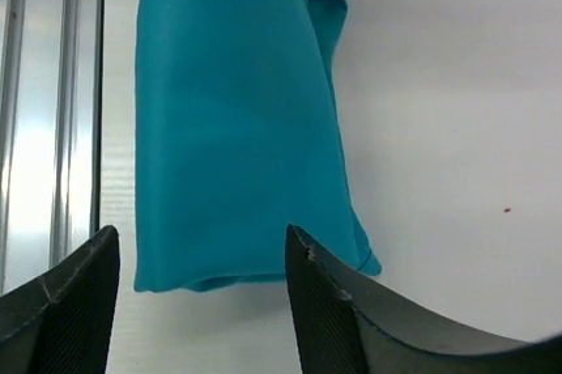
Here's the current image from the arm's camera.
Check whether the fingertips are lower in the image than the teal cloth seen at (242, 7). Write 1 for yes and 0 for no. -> 1
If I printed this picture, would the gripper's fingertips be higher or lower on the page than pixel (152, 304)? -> higher
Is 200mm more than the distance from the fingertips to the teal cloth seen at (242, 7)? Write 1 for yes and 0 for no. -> 1
